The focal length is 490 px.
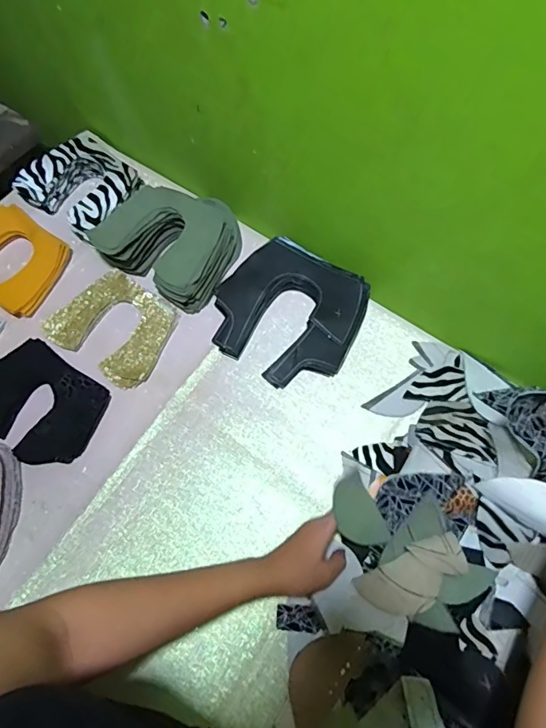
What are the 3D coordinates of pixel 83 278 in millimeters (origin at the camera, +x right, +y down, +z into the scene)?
(-292, -131, 751)

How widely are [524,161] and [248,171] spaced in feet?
1.14

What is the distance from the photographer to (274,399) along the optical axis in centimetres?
63.7

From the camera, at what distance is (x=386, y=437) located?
2.014ft

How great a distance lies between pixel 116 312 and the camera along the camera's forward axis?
2.263 ft

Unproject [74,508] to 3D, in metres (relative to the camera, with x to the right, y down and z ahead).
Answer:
(-0.243, 0.178, 0.599)

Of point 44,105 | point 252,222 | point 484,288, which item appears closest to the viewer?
point 484,288

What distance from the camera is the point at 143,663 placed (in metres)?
0.53

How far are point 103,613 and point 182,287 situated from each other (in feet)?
1.28

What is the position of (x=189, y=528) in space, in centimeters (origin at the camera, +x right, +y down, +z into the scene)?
(-9.9, 19.6, 58.0)

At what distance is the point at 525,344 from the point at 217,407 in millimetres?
387

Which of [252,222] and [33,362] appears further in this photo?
[252,222]

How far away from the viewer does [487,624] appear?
0.51 metres

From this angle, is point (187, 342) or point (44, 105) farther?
point (44, 105)

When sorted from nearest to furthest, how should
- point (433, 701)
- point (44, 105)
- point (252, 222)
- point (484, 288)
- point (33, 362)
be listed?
point (433, 701) → point (484, 288) → point (33, 362) → point (252, 222) → point (44, 105)

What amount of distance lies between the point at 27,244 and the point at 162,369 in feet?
0.97

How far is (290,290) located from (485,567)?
1.380 feet

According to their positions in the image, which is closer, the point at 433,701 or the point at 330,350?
the point at 433,701

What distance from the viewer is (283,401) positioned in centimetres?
63.7

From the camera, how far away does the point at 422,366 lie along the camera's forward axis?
0.65 metres

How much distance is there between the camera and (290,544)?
0.52m

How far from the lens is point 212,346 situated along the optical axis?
0.67 meters

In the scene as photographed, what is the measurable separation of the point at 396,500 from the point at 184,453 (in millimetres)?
261
